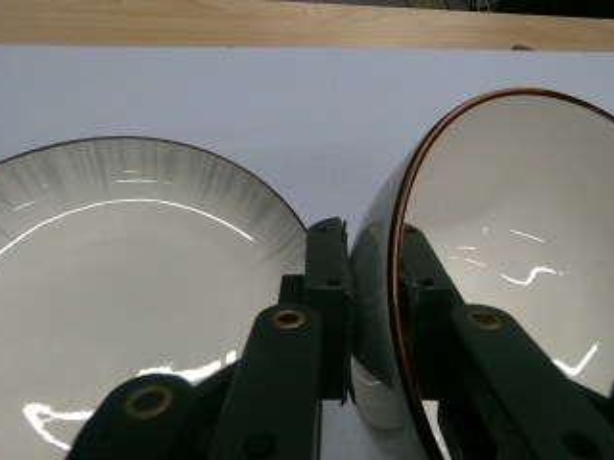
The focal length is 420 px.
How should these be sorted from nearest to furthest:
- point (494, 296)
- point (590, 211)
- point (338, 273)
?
point (338, 273) → point (590, 211) → point (494, 296)

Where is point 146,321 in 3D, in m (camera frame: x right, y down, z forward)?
(-0.077, 0.044, 0.203)

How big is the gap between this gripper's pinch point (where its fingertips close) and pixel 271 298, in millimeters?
109

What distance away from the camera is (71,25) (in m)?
0.327

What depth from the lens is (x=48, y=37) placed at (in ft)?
1.035

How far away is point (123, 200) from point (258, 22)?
236 mm

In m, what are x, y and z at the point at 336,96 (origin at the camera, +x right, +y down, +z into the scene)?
(0.023, -0.102, 0.318)

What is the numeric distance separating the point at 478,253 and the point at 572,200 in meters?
0.035

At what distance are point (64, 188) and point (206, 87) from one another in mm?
127

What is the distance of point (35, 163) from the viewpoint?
0.673ft

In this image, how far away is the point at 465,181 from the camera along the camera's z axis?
12.4 cm

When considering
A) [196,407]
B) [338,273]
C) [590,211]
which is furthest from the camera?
[590,211]

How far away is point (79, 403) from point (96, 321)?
0.037m

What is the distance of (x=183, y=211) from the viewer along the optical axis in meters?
0.232

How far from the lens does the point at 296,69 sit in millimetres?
325

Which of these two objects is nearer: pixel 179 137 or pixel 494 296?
pixel 494 296

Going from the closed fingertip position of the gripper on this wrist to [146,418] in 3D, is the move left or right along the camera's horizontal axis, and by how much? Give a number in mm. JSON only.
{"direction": "left", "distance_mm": 33}

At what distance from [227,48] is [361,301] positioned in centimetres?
29.3

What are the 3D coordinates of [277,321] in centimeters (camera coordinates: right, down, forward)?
(-0.5, 1.5, 7.0)

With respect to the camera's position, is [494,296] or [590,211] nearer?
[590,211]

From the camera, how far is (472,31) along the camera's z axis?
0.443 metres

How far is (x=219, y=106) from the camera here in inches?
11.42

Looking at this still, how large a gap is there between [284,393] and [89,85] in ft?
0.945

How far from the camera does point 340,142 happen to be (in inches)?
11.59

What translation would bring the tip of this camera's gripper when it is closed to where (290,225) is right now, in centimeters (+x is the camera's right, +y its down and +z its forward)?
(-2.1, -1.0, 10.7)

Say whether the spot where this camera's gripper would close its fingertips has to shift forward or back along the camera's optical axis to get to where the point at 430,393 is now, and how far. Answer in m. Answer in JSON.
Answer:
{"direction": "back", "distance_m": 0.040}

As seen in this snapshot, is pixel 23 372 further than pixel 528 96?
Yes
